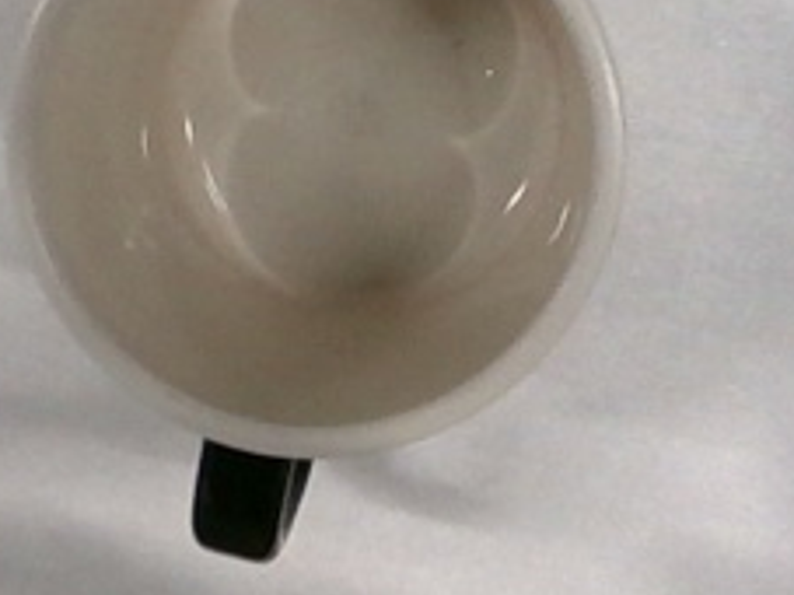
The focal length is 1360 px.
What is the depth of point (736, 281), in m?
0.28
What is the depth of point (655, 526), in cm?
28.6
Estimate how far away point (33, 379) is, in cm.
30.5
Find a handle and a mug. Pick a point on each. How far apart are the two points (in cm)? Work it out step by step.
Handle: at (253, 498), depth: about 24.7 cm
Mug: at (320, 141), depth: about 28.9 cm
Offset in the image plane: about 7.0 cm
Depth offset = 28.9 - 24.7 = 4.2 cm
Straight-line distance = sqrt(offset in the image plane^2 + depth offset^2) = sqrt(7.0^2 + 4.2^2) = 8.2 cm
